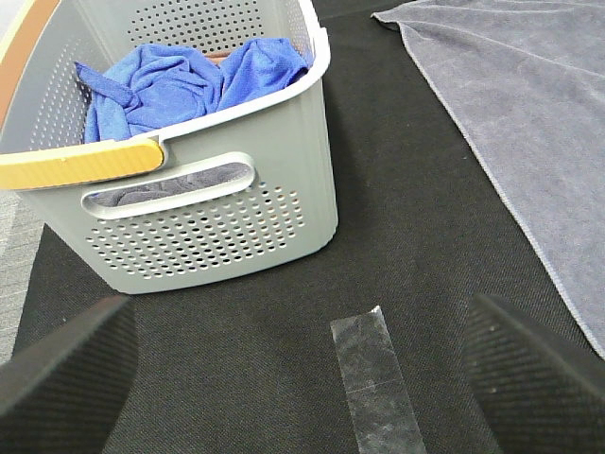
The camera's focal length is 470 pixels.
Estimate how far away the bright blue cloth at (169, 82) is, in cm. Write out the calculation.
Actual size ≈ 24.0 cm
Opposite edges: (88, 104), (295, 50)
Size in pixels = √((295 - 88)² + (104 - 50)²) = 214 px
Depth = focal length × actual size / size in pixels = 470 × 24.0 / 214 = 52.7 cm
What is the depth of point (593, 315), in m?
0.365
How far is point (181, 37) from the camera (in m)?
0.620
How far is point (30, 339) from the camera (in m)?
0.435
